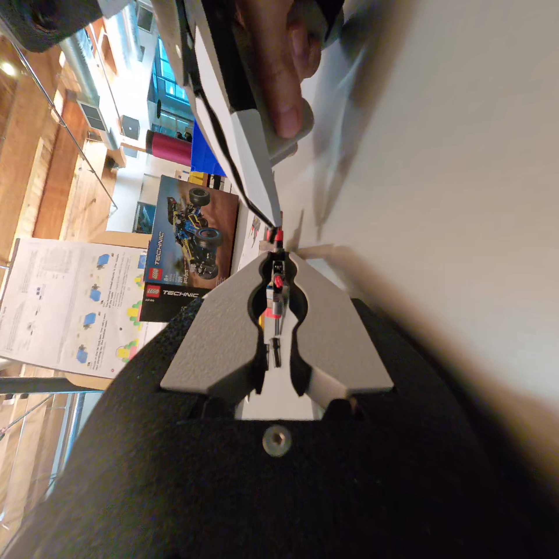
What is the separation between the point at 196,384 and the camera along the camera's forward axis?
0.212 feet

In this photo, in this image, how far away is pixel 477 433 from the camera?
0.218ft

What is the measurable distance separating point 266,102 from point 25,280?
0.738 metres

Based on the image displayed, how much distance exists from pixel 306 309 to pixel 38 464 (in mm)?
7808

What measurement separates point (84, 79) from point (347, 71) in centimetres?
566.0

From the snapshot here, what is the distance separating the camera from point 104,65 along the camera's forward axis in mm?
4738

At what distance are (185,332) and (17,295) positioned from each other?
755 mm

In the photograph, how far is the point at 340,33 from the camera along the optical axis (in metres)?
0.169

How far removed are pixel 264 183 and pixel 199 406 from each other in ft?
0.392

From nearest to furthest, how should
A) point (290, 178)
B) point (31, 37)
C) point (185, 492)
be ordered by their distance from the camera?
point (185, 492)
point (31, 37)
point (290, 178)

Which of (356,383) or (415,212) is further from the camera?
(415,212)

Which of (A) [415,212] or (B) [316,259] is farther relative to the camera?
(B) [316,259]

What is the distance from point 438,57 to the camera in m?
0.095

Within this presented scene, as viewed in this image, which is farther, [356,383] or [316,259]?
[316,259]

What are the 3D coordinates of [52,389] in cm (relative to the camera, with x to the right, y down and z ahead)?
(-71.1, 34.5, 73.5)

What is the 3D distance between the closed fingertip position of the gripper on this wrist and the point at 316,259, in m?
0.027

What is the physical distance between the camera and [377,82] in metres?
0.128

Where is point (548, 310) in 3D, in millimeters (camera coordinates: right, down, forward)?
(65, 8, 57)

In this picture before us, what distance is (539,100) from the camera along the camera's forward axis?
0.210ft

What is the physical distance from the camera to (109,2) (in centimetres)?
13.6

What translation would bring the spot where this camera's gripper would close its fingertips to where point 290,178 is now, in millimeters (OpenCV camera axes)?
(11, -84, 75)

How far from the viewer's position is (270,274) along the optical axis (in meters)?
0.127

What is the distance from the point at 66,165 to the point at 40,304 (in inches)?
230.25

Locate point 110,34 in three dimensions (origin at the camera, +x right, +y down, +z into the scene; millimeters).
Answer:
(-3445, -5008, 4788)

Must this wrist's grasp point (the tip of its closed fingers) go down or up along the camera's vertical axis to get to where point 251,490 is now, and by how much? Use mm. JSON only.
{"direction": "down", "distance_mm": 53}

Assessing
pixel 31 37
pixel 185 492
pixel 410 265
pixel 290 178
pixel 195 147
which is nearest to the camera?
pixel 185 492

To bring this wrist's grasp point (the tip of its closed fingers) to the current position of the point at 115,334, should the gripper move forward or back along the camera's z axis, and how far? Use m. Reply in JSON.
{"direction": "forward", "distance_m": 0.351}
